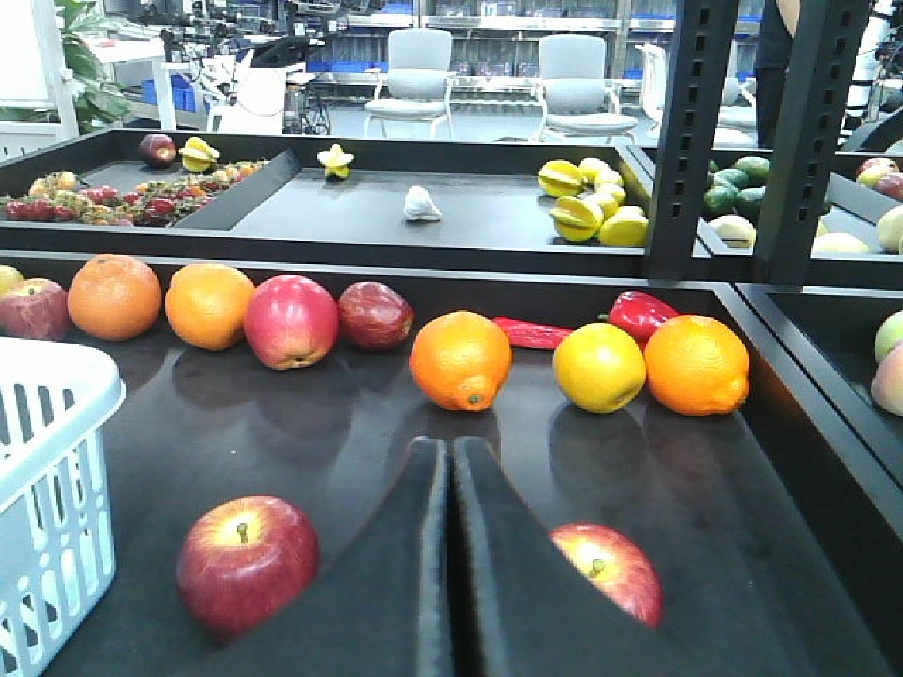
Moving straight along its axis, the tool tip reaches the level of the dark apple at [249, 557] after 0.208m.
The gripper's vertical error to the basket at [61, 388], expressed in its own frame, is 0.123m down.
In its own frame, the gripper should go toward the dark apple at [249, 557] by 0.109m left and 0.189m down.
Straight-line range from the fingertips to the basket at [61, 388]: 0.387m.
